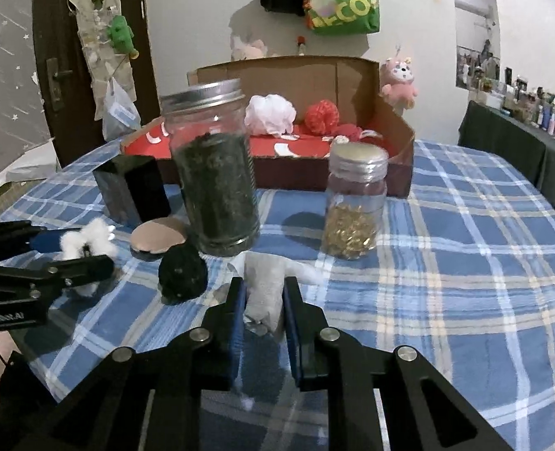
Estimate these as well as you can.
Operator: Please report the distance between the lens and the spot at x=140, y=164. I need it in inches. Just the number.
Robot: 8.0
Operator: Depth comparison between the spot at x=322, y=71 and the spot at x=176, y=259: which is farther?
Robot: spot at x=322, y=71
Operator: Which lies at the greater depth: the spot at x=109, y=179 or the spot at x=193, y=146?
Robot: spot at x=109, y=179
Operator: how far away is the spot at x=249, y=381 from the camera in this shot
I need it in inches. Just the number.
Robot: 4.6
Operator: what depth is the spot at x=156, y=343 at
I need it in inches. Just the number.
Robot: 5.2
